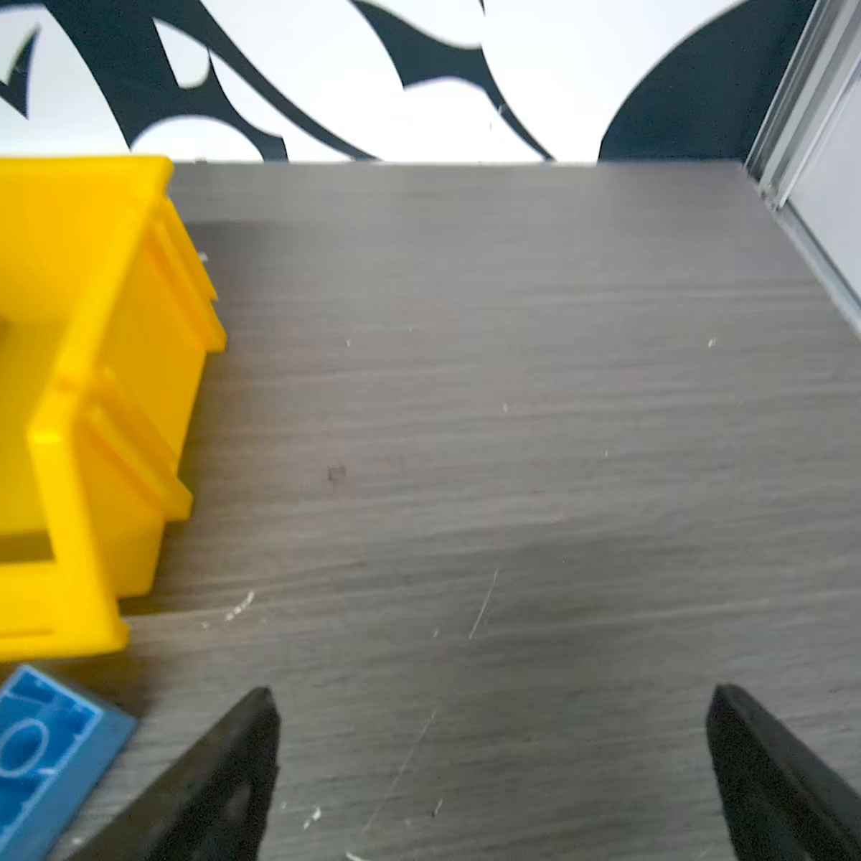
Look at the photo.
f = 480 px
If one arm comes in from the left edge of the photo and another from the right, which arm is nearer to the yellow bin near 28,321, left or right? left
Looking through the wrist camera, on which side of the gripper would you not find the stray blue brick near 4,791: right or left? right
